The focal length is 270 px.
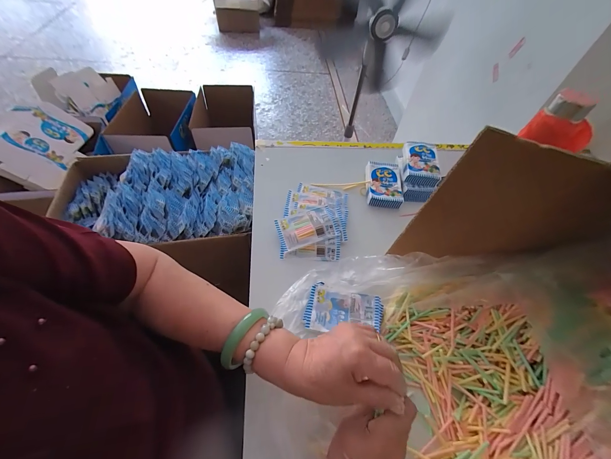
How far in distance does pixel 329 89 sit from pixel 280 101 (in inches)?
17.34

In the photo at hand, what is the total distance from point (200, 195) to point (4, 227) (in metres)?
0.46

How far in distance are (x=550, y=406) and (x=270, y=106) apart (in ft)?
6.83

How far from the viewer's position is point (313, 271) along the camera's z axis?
445 millimetres

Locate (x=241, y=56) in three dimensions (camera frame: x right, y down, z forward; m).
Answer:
(-0.567, -1.539, 2.421)

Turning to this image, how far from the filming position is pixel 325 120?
198.7 cm

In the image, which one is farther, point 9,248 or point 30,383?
point 9,248

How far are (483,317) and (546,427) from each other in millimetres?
125

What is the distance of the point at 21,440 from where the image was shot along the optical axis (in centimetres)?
16.8

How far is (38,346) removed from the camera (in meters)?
0.19

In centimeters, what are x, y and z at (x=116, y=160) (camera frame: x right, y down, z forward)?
(-49.0, -18.0, 70.3)

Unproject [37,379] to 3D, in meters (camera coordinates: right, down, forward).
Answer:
(-0.180, 0.100, 0.182)

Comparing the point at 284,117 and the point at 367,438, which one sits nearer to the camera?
the point at 367,438

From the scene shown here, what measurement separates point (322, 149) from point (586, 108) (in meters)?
0.49

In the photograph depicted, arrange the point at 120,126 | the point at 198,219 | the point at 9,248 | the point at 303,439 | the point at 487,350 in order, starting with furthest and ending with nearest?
the point at 120,126 → the point at 198,219 → the point at 487,350 → the point at 303,439 → the point at 9,248

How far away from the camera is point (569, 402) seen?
30.3cm

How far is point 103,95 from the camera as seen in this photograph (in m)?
1.04

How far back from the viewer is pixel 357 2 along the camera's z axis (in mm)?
2019

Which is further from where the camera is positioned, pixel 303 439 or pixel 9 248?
pixel 303 439

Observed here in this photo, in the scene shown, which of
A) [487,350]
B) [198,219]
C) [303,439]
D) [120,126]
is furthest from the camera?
[120,126]

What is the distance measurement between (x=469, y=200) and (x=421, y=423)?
0.922 feet

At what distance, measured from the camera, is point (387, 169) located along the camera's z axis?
1.931ft

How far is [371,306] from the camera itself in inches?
16.05
